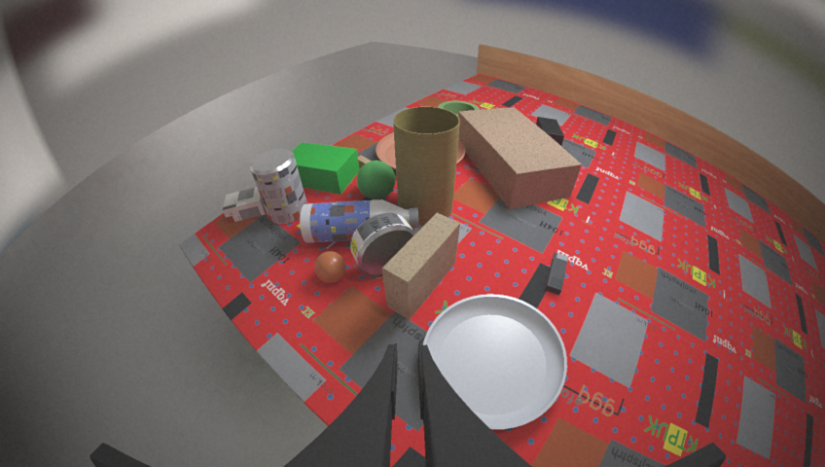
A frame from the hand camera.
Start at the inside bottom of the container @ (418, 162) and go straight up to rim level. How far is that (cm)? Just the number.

15.9

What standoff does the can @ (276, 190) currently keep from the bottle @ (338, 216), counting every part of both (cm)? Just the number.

2.9

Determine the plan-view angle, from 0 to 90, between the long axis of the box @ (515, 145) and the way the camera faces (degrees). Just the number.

15

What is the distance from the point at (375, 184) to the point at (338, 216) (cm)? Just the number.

9.6

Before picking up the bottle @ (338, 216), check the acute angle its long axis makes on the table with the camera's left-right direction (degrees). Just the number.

3

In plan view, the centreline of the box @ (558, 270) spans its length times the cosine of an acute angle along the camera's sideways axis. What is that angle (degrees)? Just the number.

63

